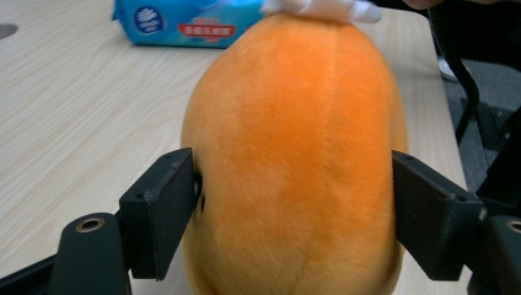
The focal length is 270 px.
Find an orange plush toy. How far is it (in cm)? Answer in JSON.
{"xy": [294, 127], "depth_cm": 7.1}
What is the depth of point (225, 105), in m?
0.08
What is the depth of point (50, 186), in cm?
18.4
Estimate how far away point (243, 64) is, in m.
0.09
